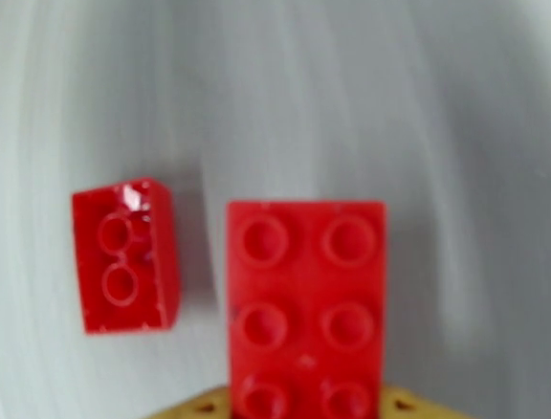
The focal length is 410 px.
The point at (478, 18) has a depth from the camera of 0.14 m.
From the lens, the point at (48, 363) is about 0.14 m away.
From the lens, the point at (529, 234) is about 0.13 m away.
